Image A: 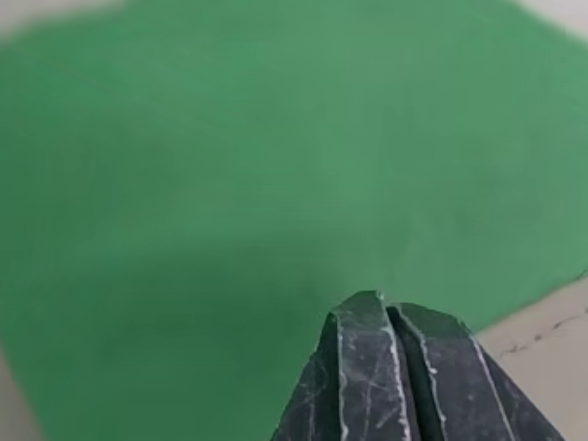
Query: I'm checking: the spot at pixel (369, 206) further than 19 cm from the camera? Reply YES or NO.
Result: NO
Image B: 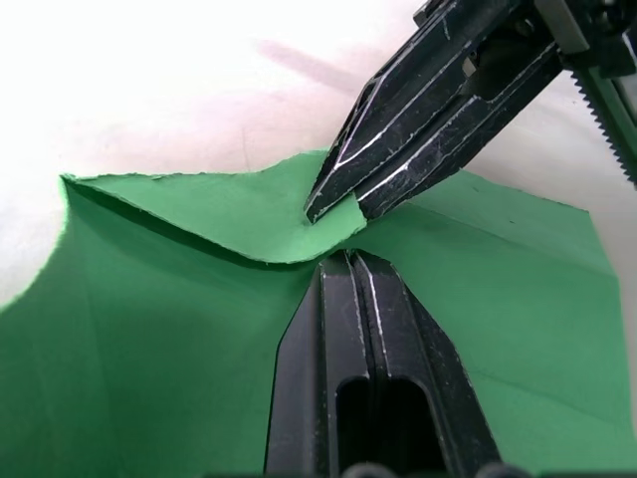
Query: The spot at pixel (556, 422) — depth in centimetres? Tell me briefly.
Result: Its depth is about 9.2 cm.
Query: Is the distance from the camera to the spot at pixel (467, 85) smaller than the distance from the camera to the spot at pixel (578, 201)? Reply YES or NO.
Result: YES
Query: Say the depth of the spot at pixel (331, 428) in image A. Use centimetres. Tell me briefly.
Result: I'd estimate 6.4 cm.
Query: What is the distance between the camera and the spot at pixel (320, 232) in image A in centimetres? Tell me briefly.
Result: Somewhere near 11.8 cm.
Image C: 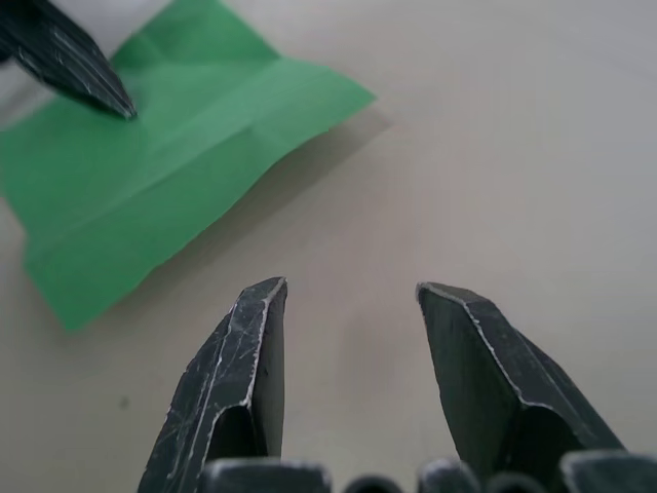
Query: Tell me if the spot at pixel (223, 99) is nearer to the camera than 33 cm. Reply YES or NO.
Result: YES
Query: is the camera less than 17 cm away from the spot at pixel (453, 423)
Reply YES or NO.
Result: YES
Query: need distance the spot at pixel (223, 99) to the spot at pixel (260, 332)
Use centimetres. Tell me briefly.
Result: I'd say 15.6 cm.
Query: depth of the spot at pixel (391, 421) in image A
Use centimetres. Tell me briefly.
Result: 6.4 cm from the camera.
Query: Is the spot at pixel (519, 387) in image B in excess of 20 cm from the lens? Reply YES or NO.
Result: NO
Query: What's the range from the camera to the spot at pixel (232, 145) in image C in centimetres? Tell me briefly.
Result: Roughly 16.8 cm from the viewpoint.
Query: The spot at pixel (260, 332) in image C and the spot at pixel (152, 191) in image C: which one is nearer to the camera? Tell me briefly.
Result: Should be the spot at pixel (260, 332) in image C.
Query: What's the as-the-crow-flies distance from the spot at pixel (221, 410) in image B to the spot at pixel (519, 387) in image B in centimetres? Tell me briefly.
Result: Roughly 7.1 cm.
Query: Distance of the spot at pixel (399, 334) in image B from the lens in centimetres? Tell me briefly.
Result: The camera is 6.4 cm from the spot at pixel (399, 334) in image B.
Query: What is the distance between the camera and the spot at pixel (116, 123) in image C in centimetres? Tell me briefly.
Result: It's about 19.7 cm away.
